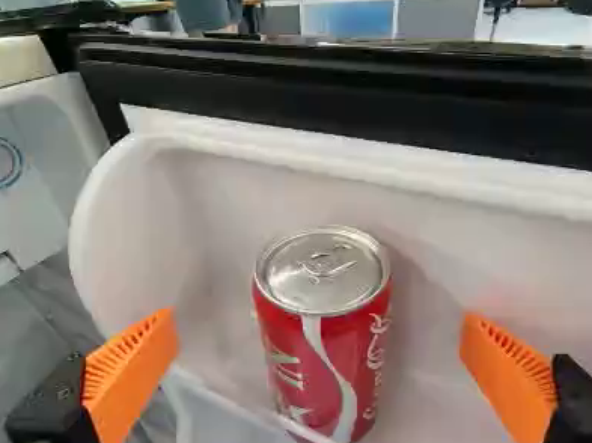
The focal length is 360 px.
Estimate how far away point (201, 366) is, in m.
0.219
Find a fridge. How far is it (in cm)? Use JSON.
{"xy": [591, 201], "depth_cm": 11.5}
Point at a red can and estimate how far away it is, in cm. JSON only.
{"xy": [320, 288], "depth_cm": 13.7}
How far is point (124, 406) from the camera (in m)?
0.132
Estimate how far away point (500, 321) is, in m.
0.160
